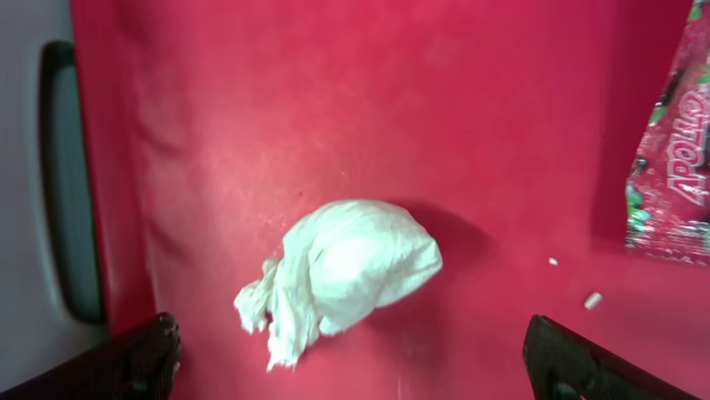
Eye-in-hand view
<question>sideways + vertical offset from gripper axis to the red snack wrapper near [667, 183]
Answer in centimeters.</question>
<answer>right by 9.6 centimeters, up by 3.0 centimeters</answer>
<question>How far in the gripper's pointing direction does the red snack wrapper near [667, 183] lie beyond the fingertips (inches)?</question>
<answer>1.1 inches</answer>
